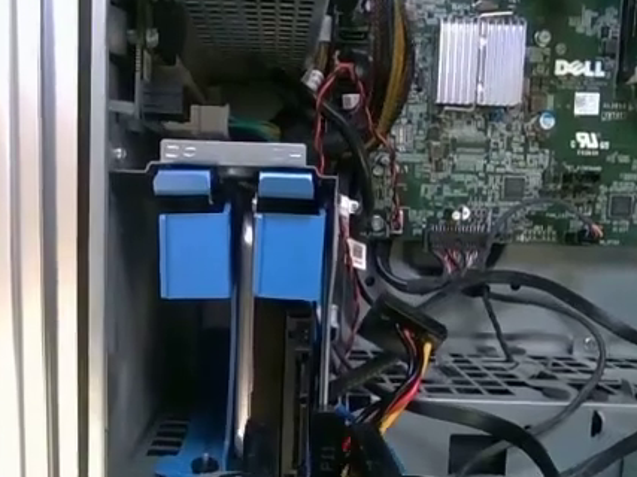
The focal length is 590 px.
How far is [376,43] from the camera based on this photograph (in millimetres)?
252

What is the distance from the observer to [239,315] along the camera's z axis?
189 millimetres

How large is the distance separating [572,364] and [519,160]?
112 millimetres

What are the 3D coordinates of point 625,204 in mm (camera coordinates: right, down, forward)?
(165, -18, 335)

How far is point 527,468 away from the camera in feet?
0.814

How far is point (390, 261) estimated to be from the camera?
32.9cm

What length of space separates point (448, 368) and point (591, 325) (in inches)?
2.71

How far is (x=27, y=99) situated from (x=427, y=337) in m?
0.264

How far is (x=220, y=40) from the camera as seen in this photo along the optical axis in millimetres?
249

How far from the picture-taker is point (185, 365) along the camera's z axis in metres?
0.300

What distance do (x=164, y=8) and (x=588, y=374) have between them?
25.8cm

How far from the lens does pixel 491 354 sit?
33.5 centimetres

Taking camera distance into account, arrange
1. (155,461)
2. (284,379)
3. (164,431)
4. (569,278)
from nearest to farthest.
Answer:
(284,379)
(155,461)
(164,431)
(569,278)

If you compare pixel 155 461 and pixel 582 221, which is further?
pixel 582 221

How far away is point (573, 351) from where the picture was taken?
13.51 inches

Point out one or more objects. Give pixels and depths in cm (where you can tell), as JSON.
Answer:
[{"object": "black connector", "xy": [339, 444]}, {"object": "disk", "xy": [245, 304], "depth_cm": 18.8}]

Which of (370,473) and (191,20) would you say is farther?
(191,20)

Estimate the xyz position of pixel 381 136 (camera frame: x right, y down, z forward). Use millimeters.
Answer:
(27, -44, 263)
